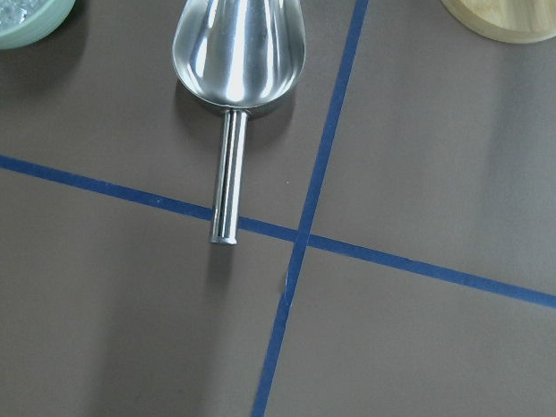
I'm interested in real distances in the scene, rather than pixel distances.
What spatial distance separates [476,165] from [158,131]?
0.861 feet

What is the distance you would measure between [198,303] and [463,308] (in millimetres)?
211

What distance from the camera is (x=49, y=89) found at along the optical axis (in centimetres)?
33.4

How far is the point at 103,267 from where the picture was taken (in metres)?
0.325

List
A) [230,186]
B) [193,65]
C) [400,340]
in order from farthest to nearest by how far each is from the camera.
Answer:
[400,340] > [193,65] > [230,186]

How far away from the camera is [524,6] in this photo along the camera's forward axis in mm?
344

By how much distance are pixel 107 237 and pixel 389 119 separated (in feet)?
0.809

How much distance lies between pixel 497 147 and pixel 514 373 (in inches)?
7.22

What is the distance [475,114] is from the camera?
34.5 centimetres

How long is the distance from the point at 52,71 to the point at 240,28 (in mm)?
158

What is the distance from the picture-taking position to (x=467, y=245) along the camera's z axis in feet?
1.103

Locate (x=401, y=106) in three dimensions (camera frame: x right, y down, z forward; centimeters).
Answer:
(10.2, -8.4, 34.3)

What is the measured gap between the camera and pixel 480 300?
333 mm

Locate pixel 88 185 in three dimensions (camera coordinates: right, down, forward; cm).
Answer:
(-15.1, -1.8, 32.9)

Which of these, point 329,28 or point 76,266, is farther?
point 329,28

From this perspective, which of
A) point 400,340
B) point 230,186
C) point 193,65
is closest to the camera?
point 230,186

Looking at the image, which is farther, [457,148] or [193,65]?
[457,148]

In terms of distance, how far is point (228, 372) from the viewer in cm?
32.2

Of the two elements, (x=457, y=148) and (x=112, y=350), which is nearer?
(x=112, y=350)

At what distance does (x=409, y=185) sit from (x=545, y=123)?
0.424 feet

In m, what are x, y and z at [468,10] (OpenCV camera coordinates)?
(0.158, -0.164, 0.340)

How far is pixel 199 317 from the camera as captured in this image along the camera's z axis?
0.325m

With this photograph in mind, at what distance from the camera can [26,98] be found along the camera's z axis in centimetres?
33.2
